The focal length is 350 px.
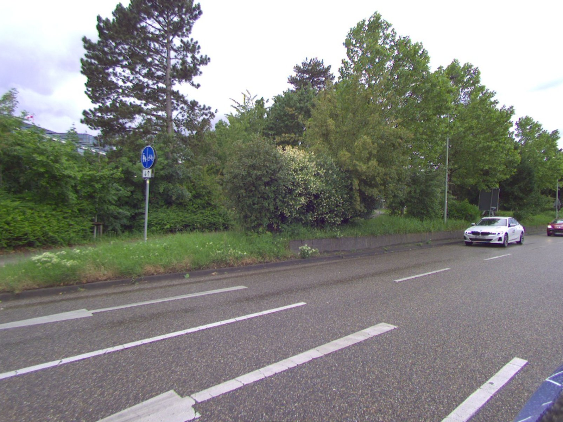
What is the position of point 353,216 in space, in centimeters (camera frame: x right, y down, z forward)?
(318, 24, 1558)

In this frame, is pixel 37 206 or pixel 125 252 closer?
pixel 125 252

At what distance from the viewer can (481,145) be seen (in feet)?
72.9

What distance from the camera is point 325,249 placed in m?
12.3

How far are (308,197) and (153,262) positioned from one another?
627 cm

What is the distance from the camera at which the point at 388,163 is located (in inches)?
595

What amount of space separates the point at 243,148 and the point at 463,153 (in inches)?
801

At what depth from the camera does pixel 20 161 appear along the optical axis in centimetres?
1164

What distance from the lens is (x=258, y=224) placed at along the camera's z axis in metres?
11.7

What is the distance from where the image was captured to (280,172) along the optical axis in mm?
11334

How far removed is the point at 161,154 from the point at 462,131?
58.5 feet

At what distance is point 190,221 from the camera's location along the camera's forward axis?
60.1 ft

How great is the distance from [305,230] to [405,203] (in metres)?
10.4

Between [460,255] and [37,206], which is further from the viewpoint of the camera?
[460,255]

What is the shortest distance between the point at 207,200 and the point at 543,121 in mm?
37452

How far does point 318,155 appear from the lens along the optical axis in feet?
49.2

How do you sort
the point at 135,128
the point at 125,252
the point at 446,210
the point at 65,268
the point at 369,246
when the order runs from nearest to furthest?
the point at 65,268 → the point at 125,252 → the point at 369,246 → the point at 446,210 → the point at 135,128

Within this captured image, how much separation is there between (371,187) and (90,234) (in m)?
11.2

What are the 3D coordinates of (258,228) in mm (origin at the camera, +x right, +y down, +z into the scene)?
(-745, 541, 11480)

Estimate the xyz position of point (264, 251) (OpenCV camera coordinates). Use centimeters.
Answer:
(-50, 111, 1004)

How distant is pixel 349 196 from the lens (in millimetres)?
13436

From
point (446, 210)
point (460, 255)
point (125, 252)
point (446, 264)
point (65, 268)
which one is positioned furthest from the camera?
point (446, 210)

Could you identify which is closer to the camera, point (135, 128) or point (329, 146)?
point (329, 146)
